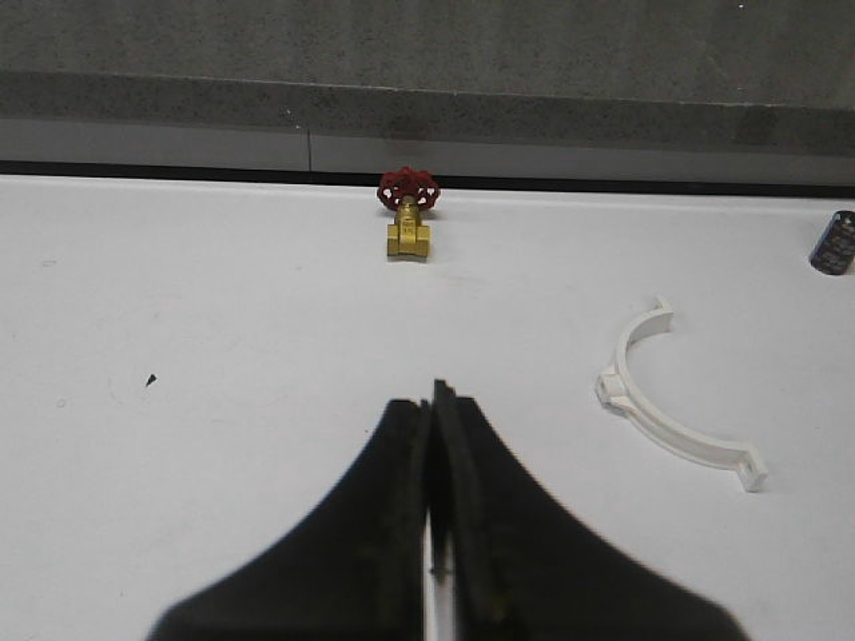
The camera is thirty-three centimetres above the work surface.
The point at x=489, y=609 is twenty-seven centimetres above the work surface.
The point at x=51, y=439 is zero centimetres above the work surface.
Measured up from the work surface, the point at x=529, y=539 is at twenty-seven centimetres.
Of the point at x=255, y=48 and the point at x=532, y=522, the point at x=532, y=522 is higher.
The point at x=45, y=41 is twelve centimetres above the work surface.
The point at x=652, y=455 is zero centimetres above the work surface.
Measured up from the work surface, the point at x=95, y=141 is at three centimetres.
